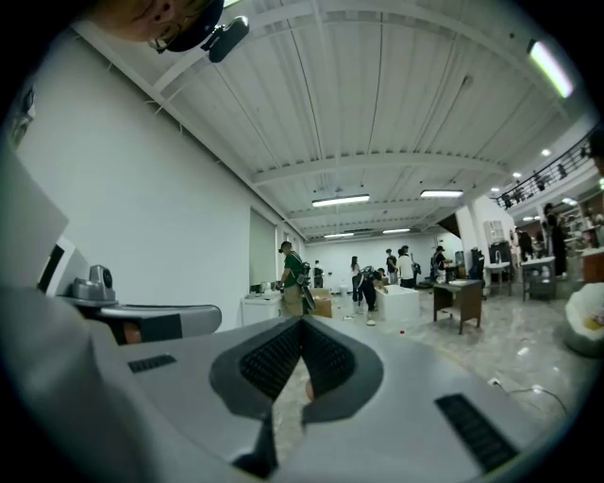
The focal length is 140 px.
With the spot at pixel (193, 174) as zero, what's the depth of the spot at pixel (320, 307)? No need to be exact.
6 feet
dist the spot at pixel (193, 174) to the spot at pixel (358, 146)? No need to be exact.
7 feet
Does the gap between the lens and the spot at pixel (377, 232) exceed 20 feet? (yes/no)
No
Can you estimate how far the spot at pixel (249, 273) is from the spot at pixel (341, 128)? No need to be exact.
9 feet
Please estimate how far the spot at pixel (377, 232) lies from the spot at pixel (320, 307). No need to be exact.
11 feet
Farther one, the spot at pixel (249, 273) or the spot at pixel (198, 182)?
The spot at pixel (249, 273)
